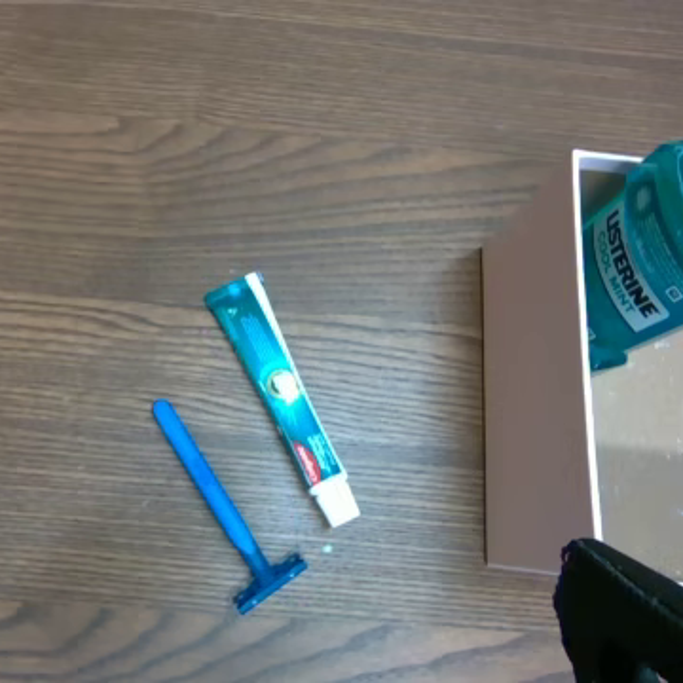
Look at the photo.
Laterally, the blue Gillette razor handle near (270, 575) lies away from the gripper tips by 0.5 cm to the right.
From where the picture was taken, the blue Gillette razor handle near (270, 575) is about 30.0 cm away.
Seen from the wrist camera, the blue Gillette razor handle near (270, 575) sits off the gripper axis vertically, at 16.1 cm down.
